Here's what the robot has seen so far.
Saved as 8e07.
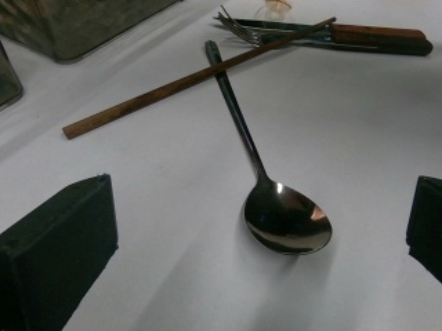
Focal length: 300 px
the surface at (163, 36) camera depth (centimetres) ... 23.9
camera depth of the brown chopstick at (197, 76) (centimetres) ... 20.3
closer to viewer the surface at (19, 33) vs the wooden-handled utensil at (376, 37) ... surface at (19, 33)
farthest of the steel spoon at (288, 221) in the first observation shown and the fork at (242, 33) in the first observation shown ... fork
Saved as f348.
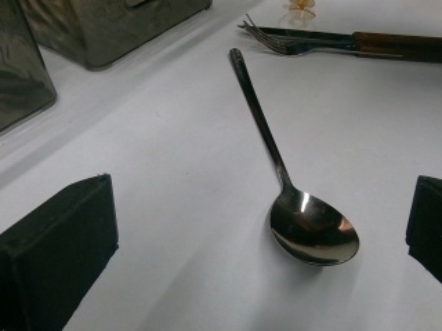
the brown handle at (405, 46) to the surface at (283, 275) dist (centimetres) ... 23.9
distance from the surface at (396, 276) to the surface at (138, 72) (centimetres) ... 19.9
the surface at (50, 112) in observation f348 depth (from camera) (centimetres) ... 18.3
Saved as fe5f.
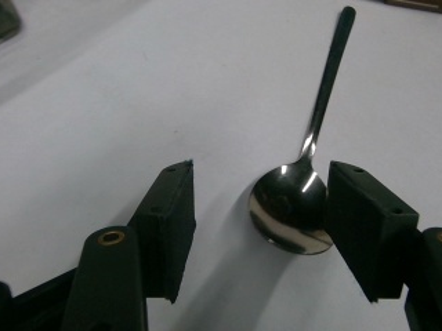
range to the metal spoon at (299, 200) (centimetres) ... 10.7
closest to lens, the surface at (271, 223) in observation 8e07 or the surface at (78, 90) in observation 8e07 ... surface at (271, 223) in observation 8e07
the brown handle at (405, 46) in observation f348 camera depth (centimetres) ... 25.4
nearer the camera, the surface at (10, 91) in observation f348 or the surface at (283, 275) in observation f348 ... surface at (283, 275) in observation f348
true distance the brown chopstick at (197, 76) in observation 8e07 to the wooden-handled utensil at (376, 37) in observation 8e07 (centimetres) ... 17.1
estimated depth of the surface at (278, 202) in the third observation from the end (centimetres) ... 13.9
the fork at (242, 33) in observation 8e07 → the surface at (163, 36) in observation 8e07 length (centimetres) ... 6.3
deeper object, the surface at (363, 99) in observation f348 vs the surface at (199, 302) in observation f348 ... surface at (363, 99) in observation f348
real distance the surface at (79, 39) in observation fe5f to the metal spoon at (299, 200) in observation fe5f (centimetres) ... 13.8
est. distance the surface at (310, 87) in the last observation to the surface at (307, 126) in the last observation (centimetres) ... 2.7
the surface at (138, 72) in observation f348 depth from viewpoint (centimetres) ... 21.4
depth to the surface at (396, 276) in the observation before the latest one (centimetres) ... 13.3
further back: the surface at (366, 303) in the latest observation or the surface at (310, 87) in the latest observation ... surface at (310, 87) in the latest observation
